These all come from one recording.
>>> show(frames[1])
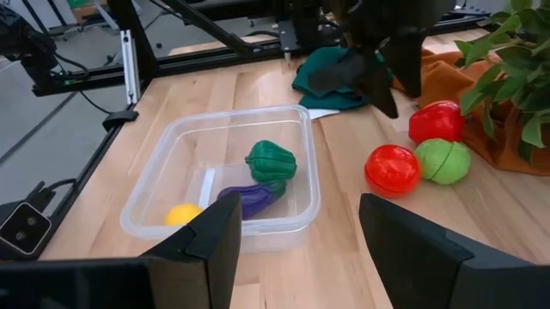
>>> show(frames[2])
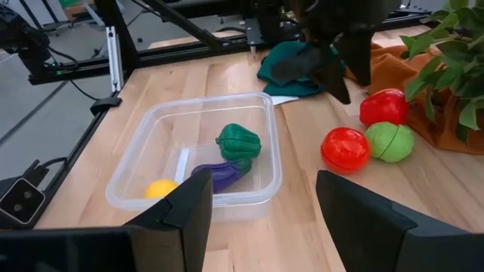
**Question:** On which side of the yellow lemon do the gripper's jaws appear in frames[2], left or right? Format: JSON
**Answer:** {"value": "right"}

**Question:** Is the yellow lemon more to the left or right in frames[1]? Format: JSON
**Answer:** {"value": "left"}

